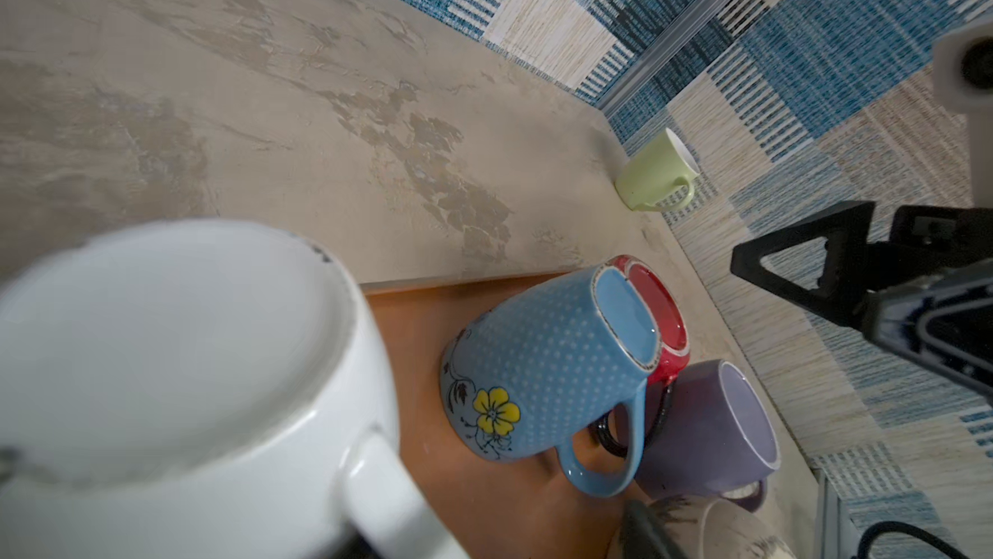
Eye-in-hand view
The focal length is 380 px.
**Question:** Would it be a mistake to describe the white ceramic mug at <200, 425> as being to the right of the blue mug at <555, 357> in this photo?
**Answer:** yes

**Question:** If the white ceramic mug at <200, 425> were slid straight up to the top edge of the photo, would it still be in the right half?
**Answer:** no

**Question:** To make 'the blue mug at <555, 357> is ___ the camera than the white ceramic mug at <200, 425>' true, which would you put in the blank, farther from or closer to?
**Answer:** farther from

